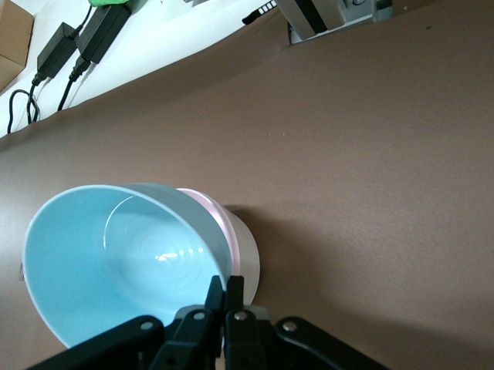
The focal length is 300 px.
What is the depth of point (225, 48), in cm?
32.4
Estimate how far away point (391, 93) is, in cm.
21.3
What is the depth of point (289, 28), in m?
0.278
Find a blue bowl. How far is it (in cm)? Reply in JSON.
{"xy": [116, 254], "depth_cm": 19.6}
